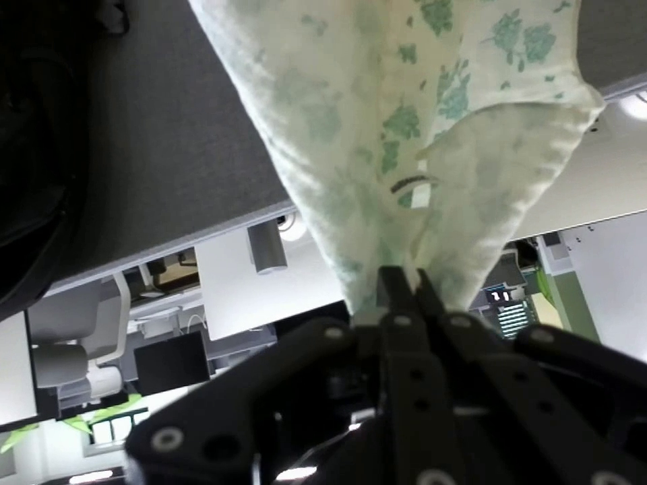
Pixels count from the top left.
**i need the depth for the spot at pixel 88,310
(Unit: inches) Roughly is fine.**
93

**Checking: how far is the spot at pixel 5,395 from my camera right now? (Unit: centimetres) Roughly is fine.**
105

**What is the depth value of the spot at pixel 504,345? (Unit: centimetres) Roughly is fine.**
12

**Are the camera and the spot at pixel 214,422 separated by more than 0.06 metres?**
yes

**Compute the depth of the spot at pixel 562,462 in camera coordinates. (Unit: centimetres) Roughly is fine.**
7

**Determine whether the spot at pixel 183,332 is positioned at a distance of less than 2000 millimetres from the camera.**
no

